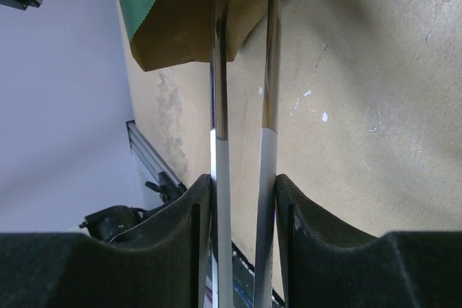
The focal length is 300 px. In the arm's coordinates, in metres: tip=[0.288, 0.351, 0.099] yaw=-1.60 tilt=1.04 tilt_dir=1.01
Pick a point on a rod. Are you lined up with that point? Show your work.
Rod: at (269, 137)
Spot straight below the gripper: (353, 139)
Offset right in the image ~ 0.010 m (measured in the arm's xy plane; from this camera angle, the point appears left of the landing spot)
Offset up in the image ~ 0.024 m
Image right, in the arm's axes = (cos(yaw), sin(yaw)) = (cos(-1.60), sin(-1.60)) = (-0.029, -1.000)
Image up, in the arm's axes = (-sin(yaw), cos(yaw)) = (1.000, -0.029)
Move = offset right * image right + offset up * image up = 0.010 * (-0.029, -1.000) + 0.024 * (1.000, -0.029) = (0.024, -0.011) m
Target = tip + move = (0.288, 0.351) + (0.024, -0.011) = (0.312, 0.340) m
Distance to move = sqrt(0.024**2 + (-0.011)**2) = 0.026 m
Lined up (within 0.02 m)? 0.026 >= 0.02, so no
